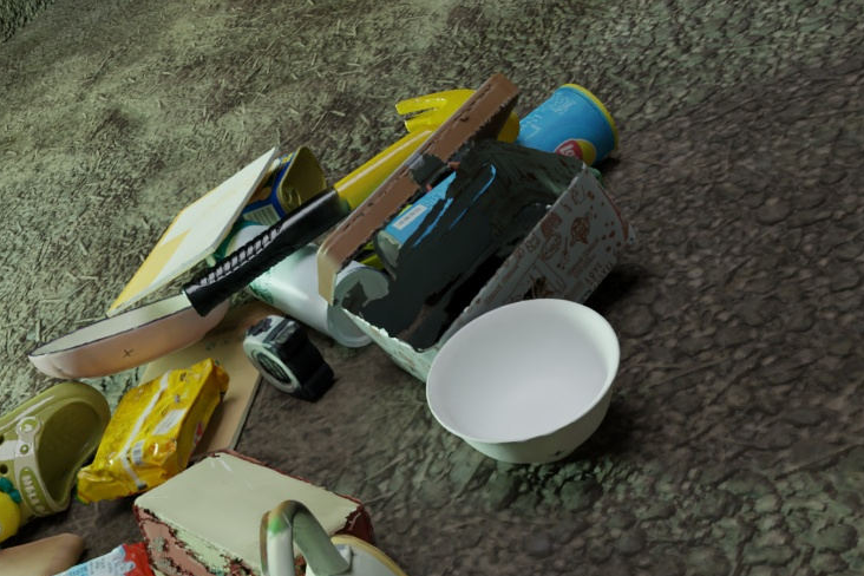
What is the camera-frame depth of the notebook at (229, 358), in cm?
96.2
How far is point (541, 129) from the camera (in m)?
0.859
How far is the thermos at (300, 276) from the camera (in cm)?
95.0
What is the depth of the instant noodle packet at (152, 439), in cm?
87.5
